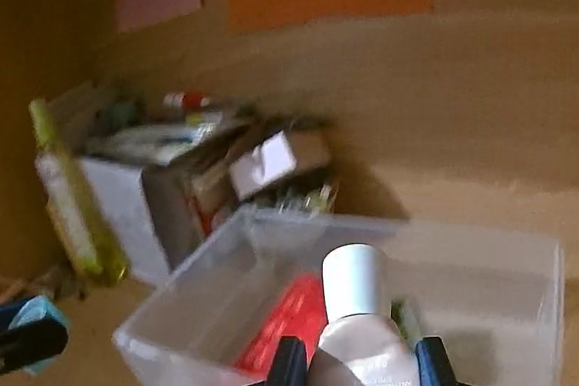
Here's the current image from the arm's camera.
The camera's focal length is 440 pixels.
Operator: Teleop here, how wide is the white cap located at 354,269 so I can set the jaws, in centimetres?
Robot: 1.8 cm
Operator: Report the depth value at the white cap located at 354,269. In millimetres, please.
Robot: 134 mm
